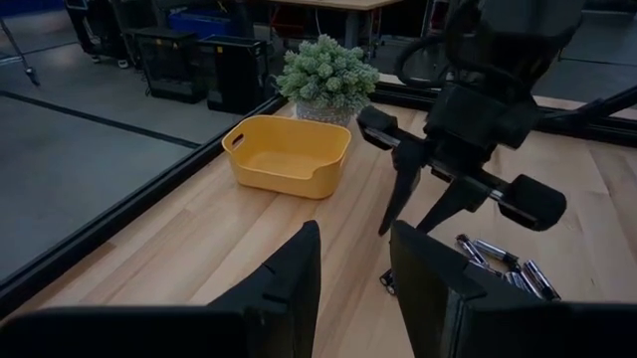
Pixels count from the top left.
Prompt: What translation vector, in inches, points from the camera to the plant? Axes: x right, y up, z backward.
Response: (0.3, 5.8, -18.2)

Prompt: Can you work out the 3D position of the black-and-copper Duracell battery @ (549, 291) relative to the camera? Please use x right, y up, z backward and give the numbers in inches.
Response: (8.1, -3.9, -11.3)

